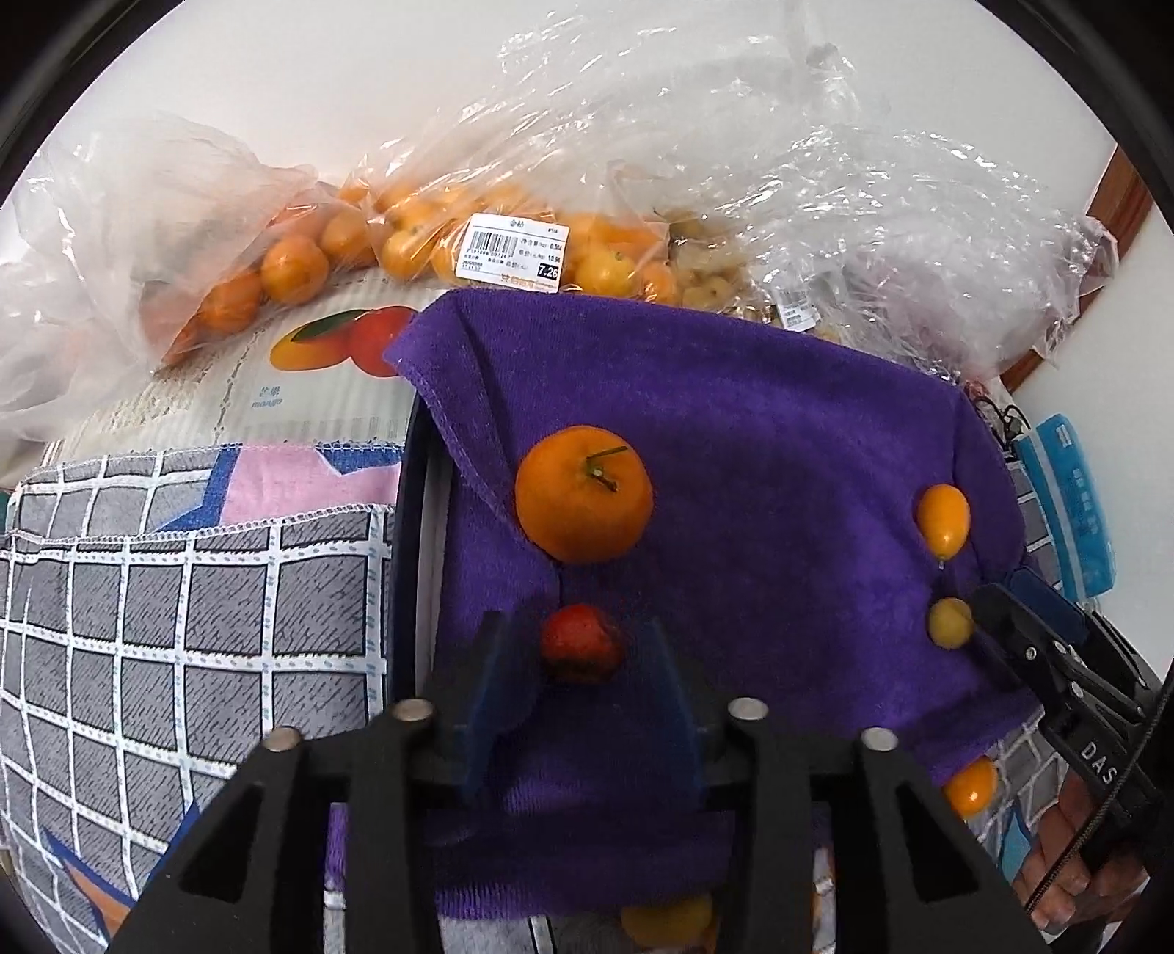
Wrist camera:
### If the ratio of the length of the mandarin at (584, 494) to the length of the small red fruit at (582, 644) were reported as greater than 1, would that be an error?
No.

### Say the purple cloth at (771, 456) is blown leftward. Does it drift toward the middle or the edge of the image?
The middle.

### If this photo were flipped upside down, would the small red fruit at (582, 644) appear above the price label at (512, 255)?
Yes.

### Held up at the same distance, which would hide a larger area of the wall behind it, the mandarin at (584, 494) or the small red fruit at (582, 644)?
The mandarin.

